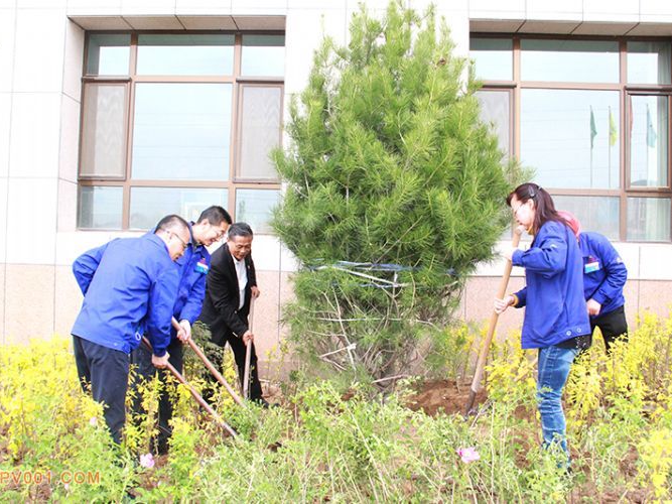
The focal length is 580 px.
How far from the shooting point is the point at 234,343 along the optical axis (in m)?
4.63

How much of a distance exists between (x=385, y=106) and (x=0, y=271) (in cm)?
455

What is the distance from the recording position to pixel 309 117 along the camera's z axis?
158 inches

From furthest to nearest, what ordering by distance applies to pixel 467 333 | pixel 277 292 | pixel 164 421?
pixel 277 292 > pixel 467 333 > pixel 164 421

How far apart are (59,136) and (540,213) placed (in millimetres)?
5148

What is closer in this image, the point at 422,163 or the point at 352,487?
the point at 352,487

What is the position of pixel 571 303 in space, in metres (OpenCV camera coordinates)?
(1.25, 0.28, 3.09)

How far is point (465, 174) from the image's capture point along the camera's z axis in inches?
151

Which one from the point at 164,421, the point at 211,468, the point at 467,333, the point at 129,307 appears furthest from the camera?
the point at 467,333

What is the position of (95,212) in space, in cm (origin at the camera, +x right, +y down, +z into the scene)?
(-271, -45, 659)

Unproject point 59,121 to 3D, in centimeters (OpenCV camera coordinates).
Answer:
(-292, -138, 621)

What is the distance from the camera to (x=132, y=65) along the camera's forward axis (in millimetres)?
6678

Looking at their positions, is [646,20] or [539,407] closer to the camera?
[539,407]

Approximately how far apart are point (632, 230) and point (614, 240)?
0.81 feet

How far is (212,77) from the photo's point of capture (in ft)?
21.8

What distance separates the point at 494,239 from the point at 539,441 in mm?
1334

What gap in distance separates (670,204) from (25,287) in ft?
22.9

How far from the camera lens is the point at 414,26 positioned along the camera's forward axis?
4.70 m

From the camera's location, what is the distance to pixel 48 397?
290 cm

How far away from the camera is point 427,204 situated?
380 centimetres

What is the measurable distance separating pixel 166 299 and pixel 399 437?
1.42m

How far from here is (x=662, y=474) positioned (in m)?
2.17

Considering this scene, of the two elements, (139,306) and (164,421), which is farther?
(164,421)
